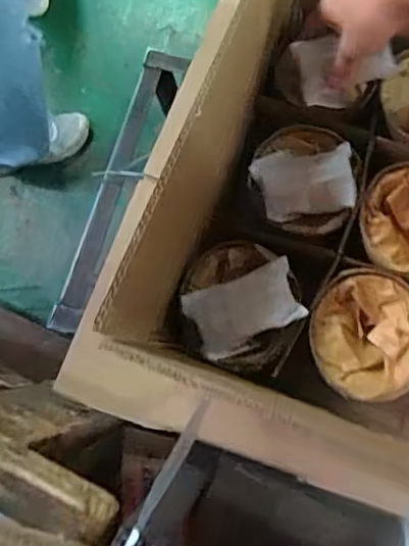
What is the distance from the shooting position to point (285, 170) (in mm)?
553

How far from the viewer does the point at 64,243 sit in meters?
1.356

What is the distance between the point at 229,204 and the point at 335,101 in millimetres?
151

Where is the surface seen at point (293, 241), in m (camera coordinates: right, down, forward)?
(0.092, -0.034, 0.584)

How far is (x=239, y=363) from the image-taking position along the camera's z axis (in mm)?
564

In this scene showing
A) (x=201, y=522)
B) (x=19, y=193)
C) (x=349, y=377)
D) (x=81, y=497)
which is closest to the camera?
(x=81, y=497)

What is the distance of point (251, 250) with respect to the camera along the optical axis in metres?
0.582

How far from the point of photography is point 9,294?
1314 millimetres

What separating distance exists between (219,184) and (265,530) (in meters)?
0.501

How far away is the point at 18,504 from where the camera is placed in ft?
1.568

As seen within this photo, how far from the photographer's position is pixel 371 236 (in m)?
0.572

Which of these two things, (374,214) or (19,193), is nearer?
(374,214)

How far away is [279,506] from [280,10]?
0.665 m

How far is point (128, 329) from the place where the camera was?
524 millimetres

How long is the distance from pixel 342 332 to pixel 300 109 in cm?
23.2

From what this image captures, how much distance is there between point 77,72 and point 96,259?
0.531 metres

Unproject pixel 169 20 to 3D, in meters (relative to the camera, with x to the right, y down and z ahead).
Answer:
(-0.089, -0.615, 1.325)

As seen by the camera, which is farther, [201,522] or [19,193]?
[19,193]

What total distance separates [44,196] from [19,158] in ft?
0.468

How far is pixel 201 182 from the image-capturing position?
570mm

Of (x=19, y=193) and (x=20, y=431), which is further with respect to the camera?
(x=19, y=193)

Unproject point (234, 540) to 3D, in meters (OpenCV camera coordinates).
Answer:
(0.045, 0.331, 0.818)

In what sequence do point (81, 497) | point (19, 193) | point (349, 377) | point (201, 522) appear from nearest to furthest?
point (81, 497)
point (349, 377)
point (201, 522)
point (19, 193)
